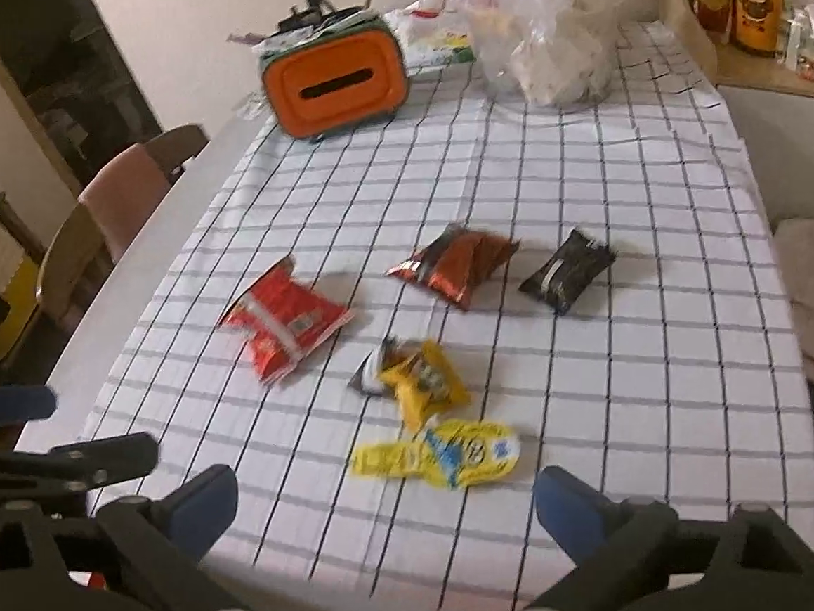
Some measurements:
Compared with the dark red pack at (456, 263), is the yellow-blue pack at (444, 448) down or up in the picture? down
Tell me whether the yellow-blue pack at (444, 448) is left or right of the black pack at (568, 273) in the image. left
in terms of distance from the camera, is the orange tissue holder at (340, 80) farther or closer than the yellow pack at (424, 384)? farther
